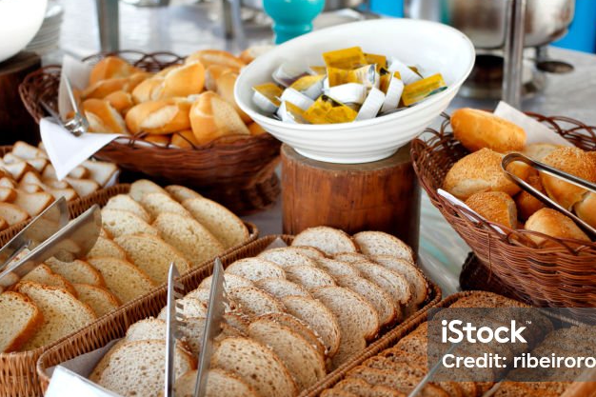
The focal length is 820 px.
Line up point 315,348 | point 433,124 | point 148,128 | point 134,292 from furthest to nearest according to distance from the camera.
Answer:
1. point 433,124
2. point 148,128
3. point 134,292
4. point 315,348

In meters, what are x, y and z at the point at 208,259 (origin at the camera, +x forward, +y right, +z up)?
(1.20, -0.13, -0.09)

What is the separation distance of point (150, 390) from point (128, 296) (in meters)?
0.25

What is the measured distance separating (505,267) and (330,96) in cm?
37

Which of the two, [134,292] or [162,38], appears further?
[162,38]

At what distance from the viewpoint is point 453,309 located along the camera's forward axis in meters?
1.01

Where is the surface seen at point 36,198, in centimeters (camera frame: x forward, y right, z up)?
(140, -44, 0)

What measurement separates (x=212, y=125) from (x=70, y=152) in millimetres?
243

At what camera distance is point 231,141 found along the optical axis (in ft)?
4.51

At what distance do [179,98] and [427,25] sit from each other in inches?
18.0

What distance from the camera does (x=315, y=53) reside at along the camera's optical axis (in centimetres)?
142

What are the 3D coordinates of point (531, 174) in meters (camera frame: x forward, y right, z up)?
(1.14, 0.33, 0.03)

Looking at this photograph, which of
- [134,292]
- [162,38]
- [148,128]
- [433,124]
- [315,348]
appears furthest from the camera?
[162,38]

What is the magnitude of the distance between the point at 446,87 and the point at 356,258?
303mm

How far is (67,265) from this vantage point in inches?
46.1

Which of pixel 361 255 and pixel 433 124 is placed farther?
pixel 433 124

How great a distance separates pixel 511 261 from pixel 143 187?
2.24 feet

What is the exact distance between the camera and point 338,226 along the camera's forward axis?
4.16 feet

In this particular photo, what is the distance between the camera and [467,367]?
0.90m

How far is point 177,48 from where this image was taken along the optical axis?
10.2 ft

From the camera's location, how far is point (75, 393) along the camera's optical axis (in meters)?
0.86

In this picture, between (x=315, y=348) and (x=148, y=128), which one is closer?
(x=315, y=348)

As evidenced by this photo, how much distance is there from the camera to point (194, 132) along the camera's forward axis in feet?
4.64
